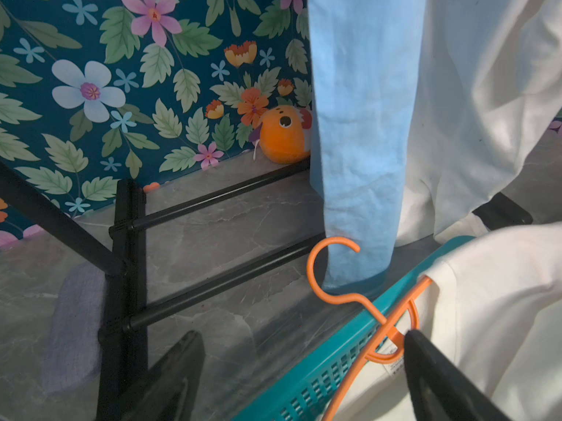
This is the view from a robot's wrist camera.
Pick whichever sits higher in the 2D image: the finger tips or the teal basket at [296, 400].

The finger tips are higher in the 2D image.

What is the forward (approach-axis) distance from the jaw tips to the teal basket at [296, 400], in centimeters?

The teal basket at [296, 400]: 3.8 cm.

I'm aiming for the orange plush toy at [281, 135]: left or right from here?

Looks like left.

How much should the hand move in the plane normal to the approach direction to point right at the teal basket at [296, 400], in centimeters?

It's 0.8 cm to the left and 11.6 cm down.

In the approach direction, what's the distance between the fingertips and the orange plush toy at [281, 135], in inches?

I'd say 15.1 in.

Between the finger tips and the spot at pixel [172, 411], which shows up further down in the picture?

In the picture, the spot at pixel [172, 411] appears further down.

